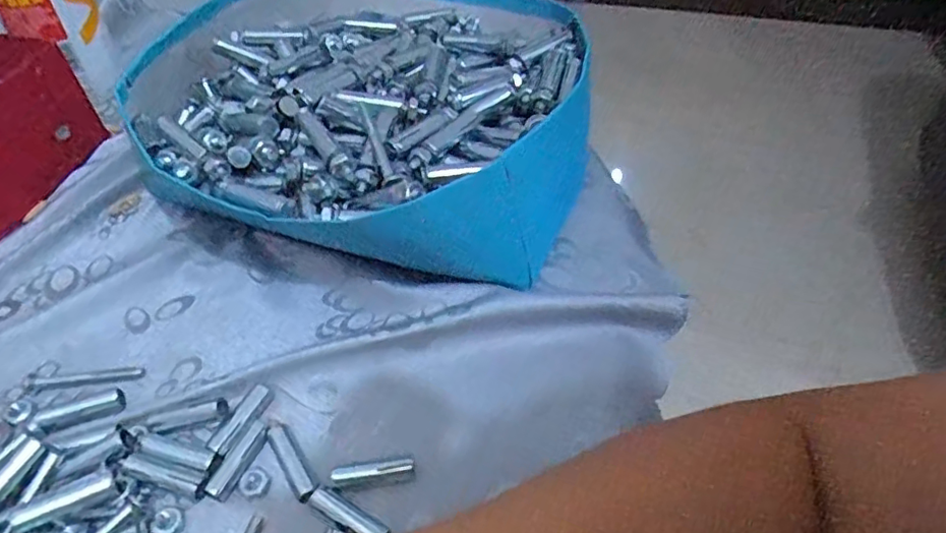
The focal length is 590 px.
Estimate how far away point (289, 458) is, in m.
0.281
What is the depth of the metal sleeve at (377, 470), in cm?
28.1
